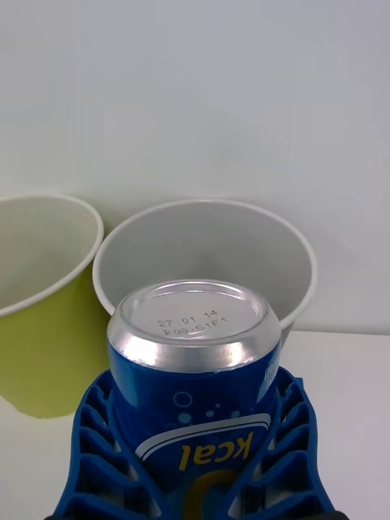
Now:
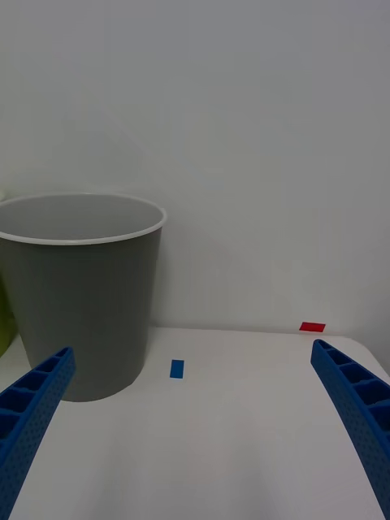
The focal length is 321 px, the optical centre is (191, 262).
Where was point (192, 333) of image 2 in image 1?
[305, 336]
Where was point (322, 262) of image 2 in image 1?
out of view
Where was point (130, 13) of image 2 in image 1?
out of view
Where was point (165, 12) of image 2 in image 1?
out of view
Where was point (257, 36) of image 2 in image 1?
out of view
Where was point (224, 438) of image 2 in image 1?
[368, 489]
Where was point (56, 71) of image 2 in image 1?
[155, 39]
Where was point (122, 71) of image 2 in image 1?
[254, 30]
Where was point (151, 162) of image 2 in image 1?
[281, 156]
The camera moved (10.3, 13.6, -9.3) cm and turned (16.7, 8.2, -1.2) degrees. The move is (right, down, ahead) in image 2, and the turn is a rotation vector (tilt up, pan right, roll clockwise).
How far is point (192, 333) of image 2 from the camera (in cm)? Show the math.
Match in image 1: (305, 336)
Lens distortion: small
With the camera's turn undone = (305, 336) rotated by (-16.7, -8.2, 1.2) degrees = (263, 442)
Shift in y = 442 - 333 = 109 px
Pixels from centre = 442 - 262 = 180 px
Depth = (focal length * move down - pixels from centre * move ahead) / shift = (321 * 13.6 - 180 * (-9.3)) / 109 = (4365.6 - (-1674)) / 109 = 6039.6 / 109 = 55.4 cm
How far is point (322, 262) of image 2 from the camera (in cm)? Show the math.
Match in image 1: out of view, so can't triangulate
Depth: about 52.6 cm
